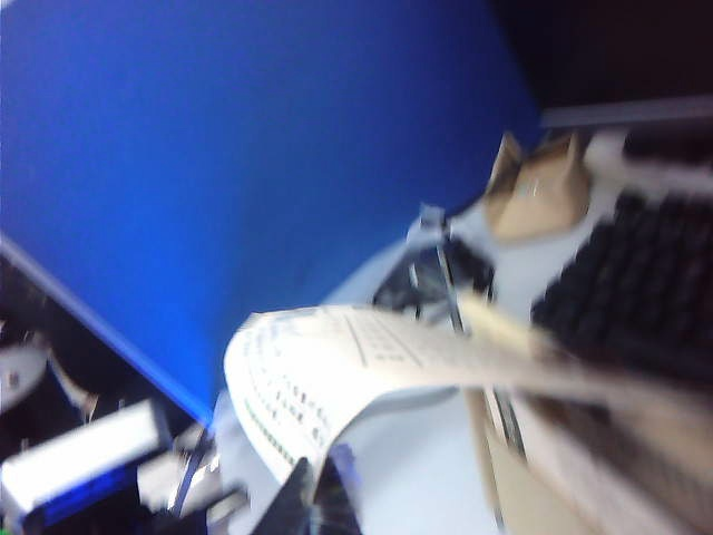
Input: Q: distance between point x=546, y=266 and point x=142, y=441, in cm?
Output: 36.8 centimeters
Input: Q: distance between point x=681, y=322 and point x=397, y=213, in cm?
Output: 34.3 centimeters
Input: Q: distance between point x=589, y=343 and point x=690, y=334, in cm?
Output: 6.3 centimeters
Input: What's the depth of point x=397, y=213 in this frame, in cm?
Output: 59.7 centimeters
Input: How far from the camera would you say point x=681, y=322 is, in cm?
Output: 30.4 centimeters
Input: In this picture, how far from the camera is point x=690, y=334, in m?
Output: 0.298 meters
